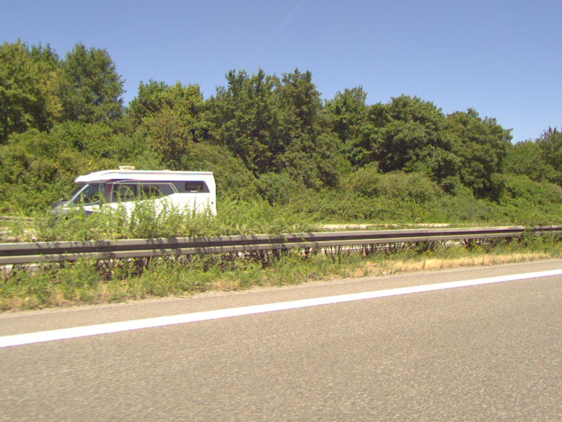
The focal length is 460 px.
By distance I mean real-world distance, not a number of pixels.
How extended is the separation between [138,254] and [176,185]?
1268 cm

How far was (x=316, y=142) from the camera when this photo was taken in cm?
4591

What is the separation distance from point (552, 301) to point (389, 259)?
11.5 feet

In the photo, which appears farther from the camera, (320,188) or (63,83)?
(320,188)

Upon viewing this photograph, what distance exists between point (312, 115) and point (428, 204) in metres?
14.4

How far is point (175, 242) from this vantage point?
8012 millimetres

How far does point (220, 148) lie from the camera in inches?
1469

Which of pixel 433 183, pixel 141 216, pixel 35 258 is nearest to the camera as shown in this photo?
pixel 35 258

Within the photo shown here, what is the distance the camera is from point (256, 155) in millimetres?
37938

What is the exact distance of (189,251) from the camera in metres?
8.40

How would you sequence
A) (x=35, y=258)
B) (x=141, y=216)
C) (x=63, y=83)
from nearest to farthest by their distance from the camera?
(x=35, y=258) → (x=141, y=216) → (x=63, y=83)

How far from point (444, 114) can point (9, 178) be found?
5155cm

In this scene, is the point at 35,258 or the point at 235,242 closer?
the point at 35,258

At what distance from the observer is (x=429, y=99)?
55538mm

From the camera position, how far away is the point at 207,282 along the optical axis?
7319 millimetres

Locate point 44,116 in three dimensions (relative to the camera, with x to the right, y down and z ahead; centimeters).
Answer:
(-1741, -668, 3207)

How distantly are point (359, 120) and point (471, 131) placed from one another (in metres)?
12.8

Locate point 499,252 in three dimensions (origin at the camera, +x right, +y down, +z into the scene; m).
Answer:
(5.69, 1.02, 12.98)

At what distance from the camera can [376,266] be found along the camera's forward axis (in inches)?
391

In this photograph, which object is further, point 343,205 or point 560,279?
point 343,205

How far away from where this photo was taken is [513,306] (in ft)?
22.1

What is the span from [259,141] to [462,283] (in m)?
31.3

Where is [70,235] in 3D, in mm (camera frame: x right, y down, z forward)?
(-3264, 372, 6876)
